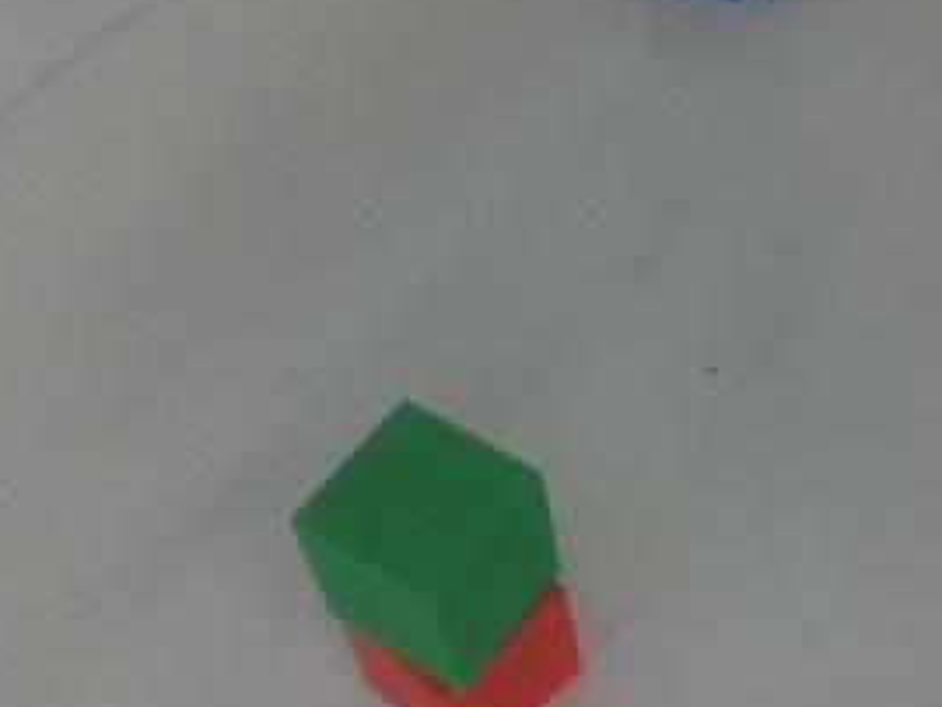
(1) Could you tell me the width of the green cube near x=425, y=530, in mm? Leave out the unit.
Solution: 65
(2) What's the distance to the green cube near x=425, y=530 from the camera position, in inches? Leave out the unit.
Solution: 16.5
